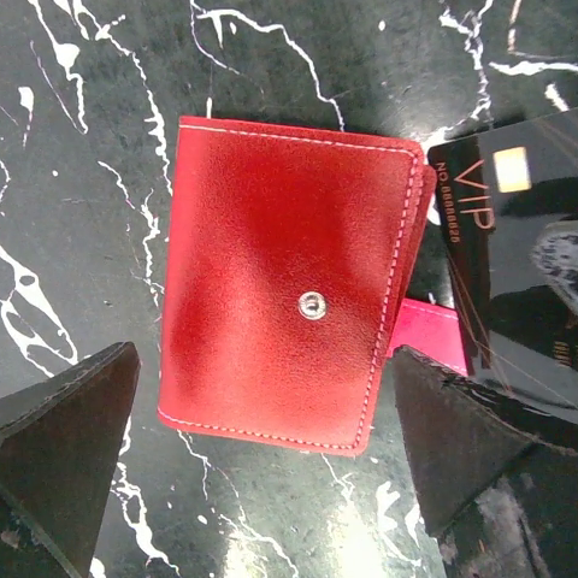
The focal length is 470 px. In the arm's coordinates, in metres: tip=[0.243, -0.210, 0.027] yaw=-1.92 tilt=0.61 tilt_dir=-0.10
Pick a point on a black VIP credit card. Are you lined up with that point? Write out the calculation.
Black VIP credit card: pixel (513, 180)
Spot straight below the gripper: (263, 350)
Offset right in the image ≈ 0.068 m
Offset up in the image ≈ 0.056 m
Image right, in the arm's axes = (cos(yaw), sin(yaw)) = (cos(-1.92), sin(-1.92)) = (-0.342, -0.940)
Image up, in the arm's axes = (-sin(yaw), cos(yaw)) = (0.940, -0.342)
Move = offset right × image right + offset up × image up = 0.068 × (-0.342, -0.940) + 0.056 × (0.940, -0.342) = (0.029, -0.083) m
New position = tip + move = (0.243, -0.210) + (0.029, -0.083) = (0.272, -0.293) m
Length of the move = √(0.029² + (-0.083)²) = 0.088 m
Lined up (within 0.02 m)? 0.088 ≥ 0.02, so no
